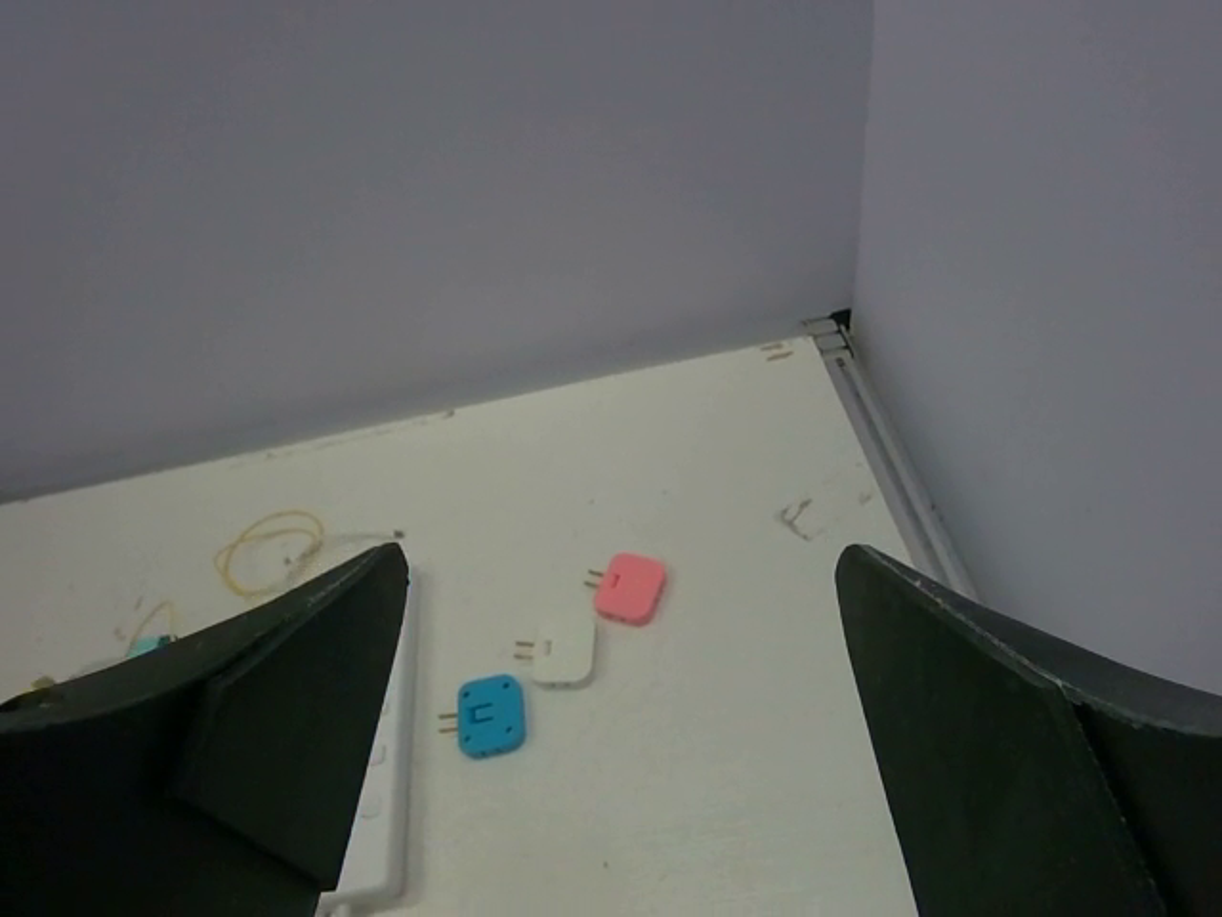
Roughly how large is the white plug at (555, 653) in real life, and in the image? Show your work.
True size ~ 6.3 cm
Opposite edges: (555, 618), (555, 686)
Size in pixels = 686 - 618 = 68 px
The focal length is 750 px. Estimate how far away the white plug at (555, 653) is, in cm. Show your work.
Depth = focal length * true size / size in pixels = 750 * 6.3 / 68 = 69.5 cm
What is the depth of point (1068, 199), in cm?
45.9
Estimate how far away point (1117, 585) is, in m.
0.483
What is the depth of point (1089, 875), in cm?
7.1
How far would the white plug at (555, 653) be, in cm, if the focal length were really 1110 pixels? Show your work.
Depth = focal length * true size / size in pixels = 1110 * 6.3 / 68 = 102.8 cm
